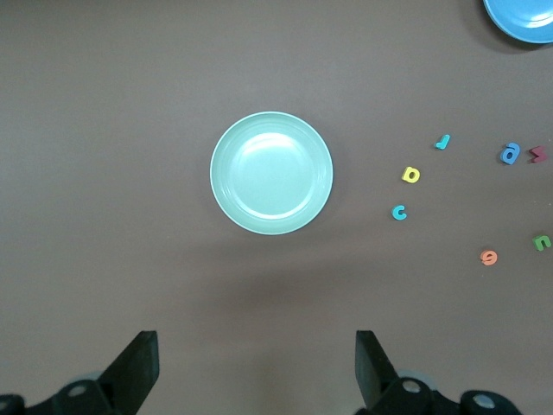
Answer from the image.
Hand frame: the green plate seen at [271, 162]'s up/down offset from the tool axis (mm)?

109 mm up relative to the gripper axis.

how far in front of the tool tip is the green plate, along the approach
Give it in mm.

The green plate: 401 mm.

